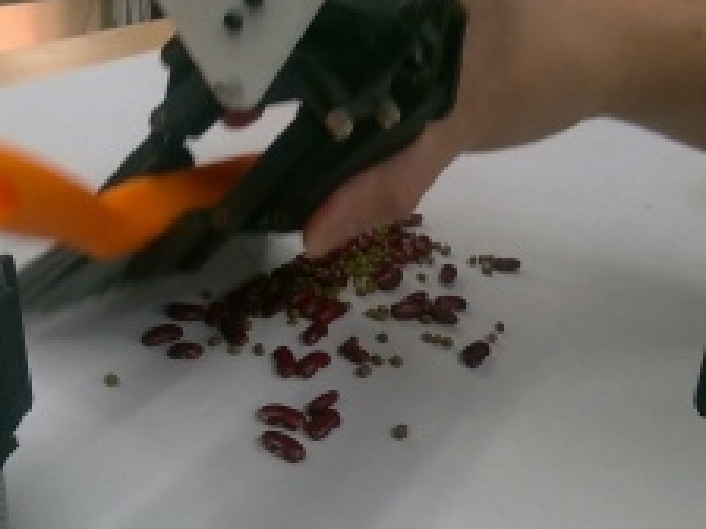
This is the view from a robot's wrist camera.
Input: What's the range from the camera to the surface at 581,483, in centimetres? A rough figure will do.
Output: ~25cm
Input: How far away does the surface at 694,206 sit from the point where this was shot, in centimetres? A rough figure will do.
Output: ~48cm
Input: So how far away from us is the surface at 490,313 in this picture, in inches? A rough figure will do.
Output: ~13in
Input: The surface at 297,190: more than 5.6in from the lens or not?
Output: yes
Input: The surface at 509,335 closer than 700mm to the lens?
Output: yes
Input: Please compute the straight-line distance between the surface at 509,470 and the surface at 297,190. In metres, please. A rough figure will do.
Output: ~0.13m
